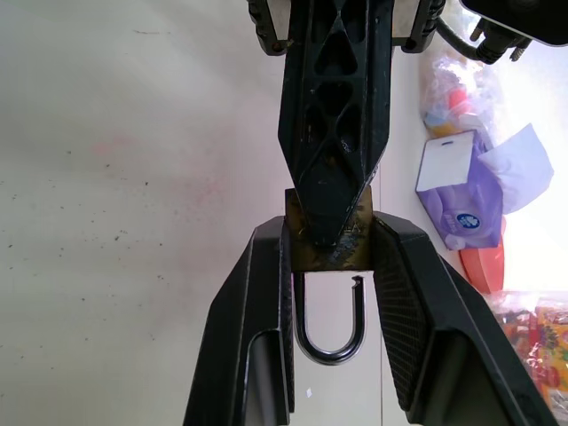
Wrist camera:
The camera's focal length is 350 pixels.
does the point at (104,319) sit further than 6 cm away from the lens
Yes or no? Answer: Yes.
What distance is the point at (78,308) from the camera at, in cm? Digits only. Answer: 12.1
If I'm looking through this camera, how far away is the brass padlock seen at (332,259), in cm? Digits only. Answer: 8.7
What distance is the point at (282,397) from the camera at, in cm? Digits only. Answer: 6.3
